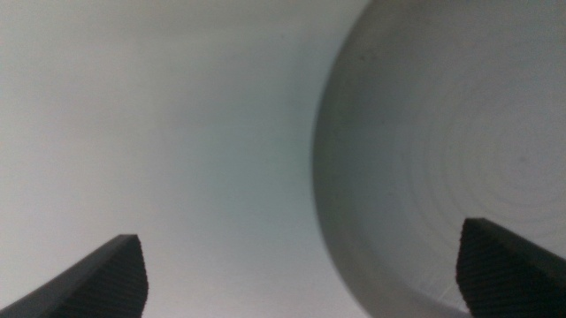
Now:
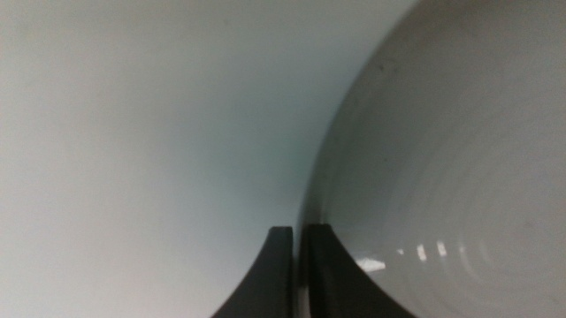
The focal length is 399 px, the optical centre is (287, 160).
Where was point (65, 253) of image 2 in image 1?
[146, 228]
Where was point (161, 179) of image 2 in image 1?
[227, 162]
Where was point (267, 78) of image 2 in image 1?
[316, 72]
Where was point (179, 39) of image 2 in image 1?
[243, 42]
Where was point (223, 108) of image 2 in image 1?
[279, 99]
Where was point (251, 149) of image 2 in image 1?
[303, 135]
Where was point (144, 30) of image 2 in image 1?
[216, 36]
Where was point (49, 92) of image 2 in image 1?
[140, 90]
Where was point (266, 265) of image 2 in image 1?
on the gripper
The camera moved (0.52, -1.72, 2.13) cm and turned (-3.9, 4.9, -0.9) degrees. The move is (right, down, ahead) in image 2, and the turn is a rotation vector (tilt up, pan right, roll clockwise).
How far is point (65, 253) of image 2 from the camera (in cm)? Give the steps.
Same point in image 1: (146, 228)
Lens distortion: small
Without the rotation = (146, 228) rotated by (3.9, -4.9, 0.9) degrees = (107, 200)
Disparity in y = 200 − 253 = -53 px
Pixels from centre = 200 − 160 = 40 px
Depth = (focal length × move down − pixels from centre × move ahead) / disparity = (399 × (-1.72) − 40 × 2.13) / (-53) = (-686.28 − 85.2) / (-53) = -771.48 / (-53) = 14.6 cm
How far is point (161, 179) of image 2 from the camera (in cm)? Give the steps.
Same point in image 1: (227, 162)
Lens distortion: small
Without the rotation = (227, 162) rotated by (3.9, -4.9, 0.9) degrees = (192, 133)
Disparity in y = 133 − 179 = -46 px
Pixels from centre = 133 − 160 = -27 px
Depth = (focal length × move down − pixels from centre × move ahead) / disparity = (399 × (-1.72) − (-27) × 2.13) / (-46) = (-686.28 − (-57.51)) / (-46) = -628.77 / (-46) = 13.7 cm
